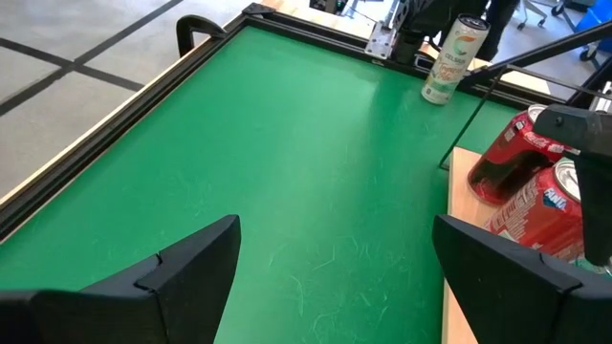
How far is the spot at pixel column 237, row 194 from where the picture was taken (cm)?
The depth is 41.1 centimetres.
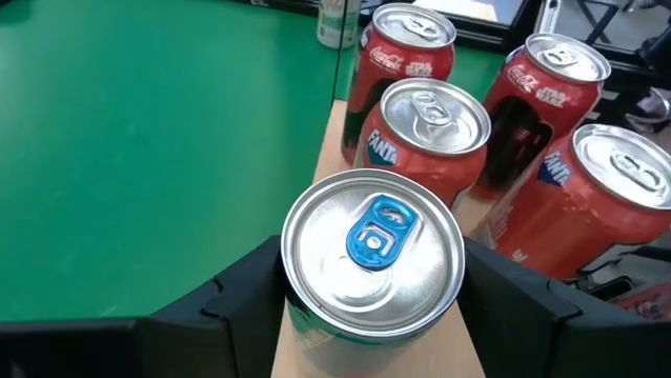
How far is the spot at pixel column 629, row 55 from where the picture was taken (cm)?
The depth is 57.6 centimetres.
